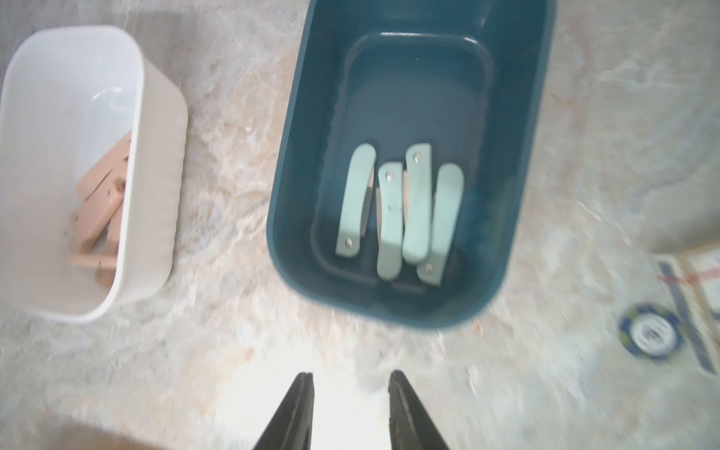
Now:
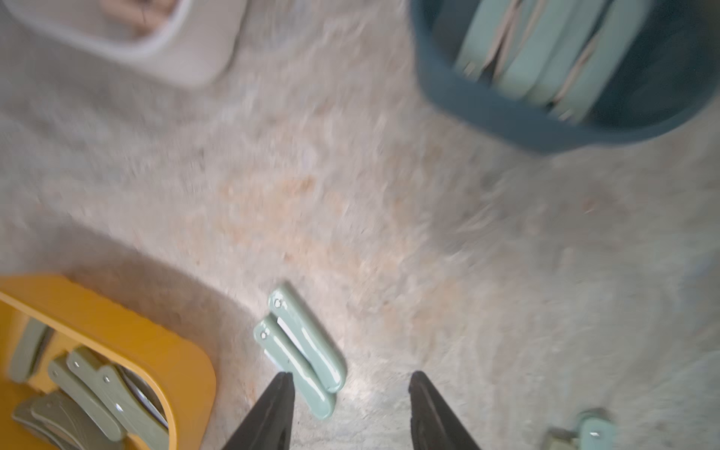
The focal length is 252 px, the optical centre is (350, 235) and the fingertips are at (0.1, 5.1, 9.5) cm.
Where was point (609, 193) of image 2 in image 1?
[492, 314]
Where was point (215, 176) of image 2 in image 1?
[177, 360]
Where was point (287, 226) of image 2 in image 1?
[240, 392]
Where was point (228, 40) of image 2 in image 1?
[167, 256]
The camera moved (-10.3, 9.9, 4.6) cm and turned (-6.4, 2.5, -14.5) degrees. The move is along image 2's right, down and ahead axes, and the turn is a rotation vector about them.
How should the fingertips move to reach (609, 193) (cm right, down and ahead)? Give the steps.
Match in image 1: (492, 314)
Lens distortion: small
Without the rotation = (492, 314) rotated by (6.4, -2.5, 14.5) degrees = (454, 312)
Parallax in x = 454 - 609 = -155 px
Pixels from centre = 454 - 350 = 104 px
Depth = (focal length * move right - pixels from centre * move ahead) / parallax = (252 * (-10.3) - 104 * 4.6) / (-155) = (-2595.6 - 478.4) / (-155) = -3074 / (-155) = 19.8 cm
Right of the camera ≈ 20.4 cm
Down from the camera ≈ -3.1 cm
From the fingertips = (right, down, depth) - fingertips = (20.4, -3.1, 19.8) - (0.1, 5.1, 9.5) = (20.3, -8.2, 10.3) cm
Is that point where the fingertips would close? no
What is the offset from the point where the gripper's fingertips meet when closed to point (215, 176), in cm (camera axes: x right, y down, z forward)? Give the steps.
Match in image 1: (177, 360)
Lens distortion: small, but non-square pixels can throw off triangulation
Estimated depth ≈ 24.2 cm
Right of the camera ≈ -12.9 cm
Down from the camera ≈ -5.3 cm
From the fingertips = (right, down, depth) - fingertips = (-12.9, -5.3, 24.2) - (0.1, 5.1, 9.5) = (-13.0, -10.4, 14.7) cm
Is that point where the fingertips would close? no
